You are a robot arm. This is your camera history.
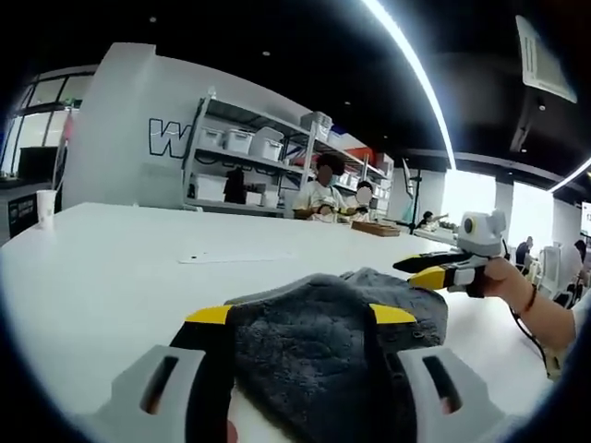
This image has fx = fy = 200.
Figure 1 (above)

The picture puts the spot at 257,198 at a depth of 8 feet.
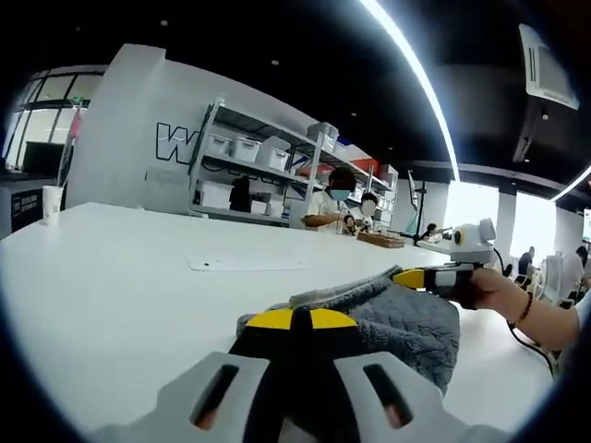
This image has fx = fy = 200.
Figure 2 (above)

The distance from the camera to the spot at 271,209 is 9 feet.
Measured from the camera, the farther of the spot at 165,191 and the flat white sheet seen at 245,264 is the spot at 165,191.
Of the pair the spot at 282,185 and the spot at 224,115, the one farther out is the spot at 282,185.
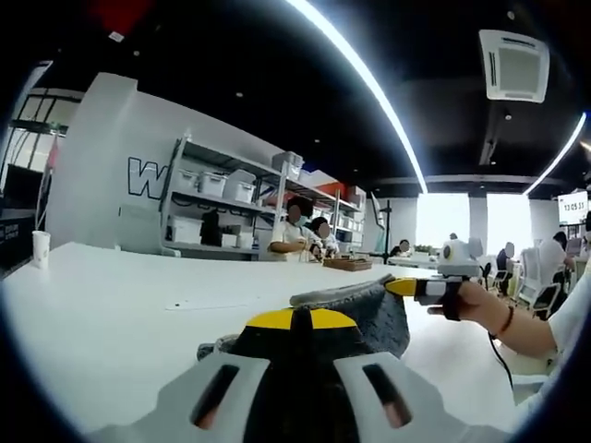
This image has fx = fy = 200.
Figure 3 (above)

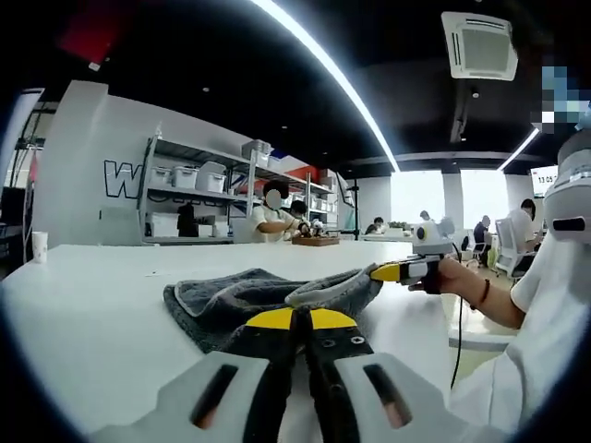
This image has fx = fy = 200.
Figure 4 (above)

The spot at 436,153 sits 13 feet from the camera.
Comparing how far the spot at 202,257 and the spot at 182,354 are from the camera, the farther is the spot at 202,257.
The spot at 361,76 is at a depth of 7 feet.
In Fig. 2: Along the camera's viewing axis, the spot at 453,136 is 9 feet out.
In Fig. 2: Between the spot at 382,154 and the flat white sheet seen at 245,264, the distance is 17 feet.
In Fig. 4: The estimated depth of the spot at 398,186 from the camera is 18 feet.
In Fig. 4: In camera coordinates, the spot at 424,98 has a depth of 7 feet.
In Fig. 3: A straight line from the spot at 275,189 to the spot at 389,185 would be 12 feet long.
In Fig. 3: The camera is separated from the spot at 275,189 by 11 feet.
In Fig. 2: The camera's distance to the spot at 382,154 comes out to 15 feet.
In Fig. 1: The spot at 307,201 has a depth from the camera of 5 feet.
